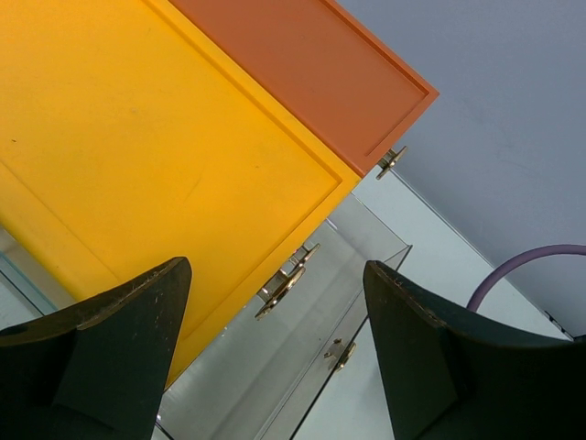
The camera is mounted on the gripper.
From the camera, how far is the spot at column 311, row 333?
I'd say 423 millimeters.
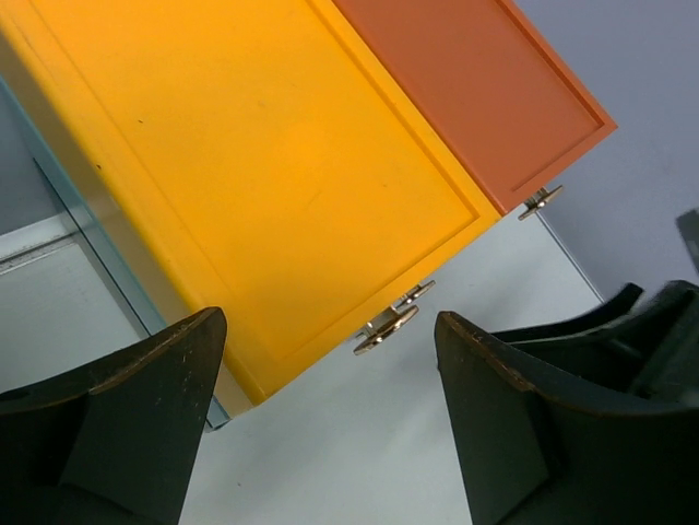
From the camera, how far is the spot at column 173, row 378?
I'd say 107 millimeters.
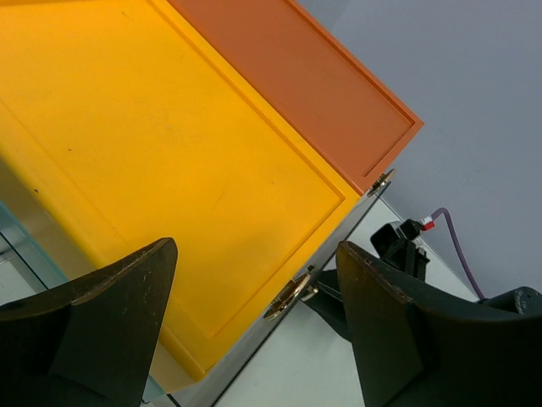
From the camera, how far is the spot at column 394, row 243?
I'd say 401 millimeters.
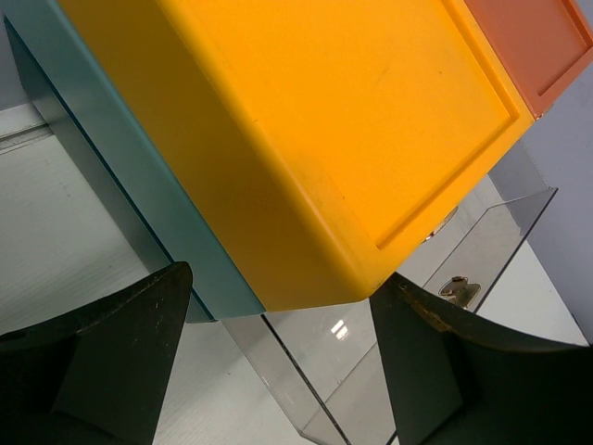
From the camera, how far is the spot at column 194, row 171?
I'd say 152 millimeters.
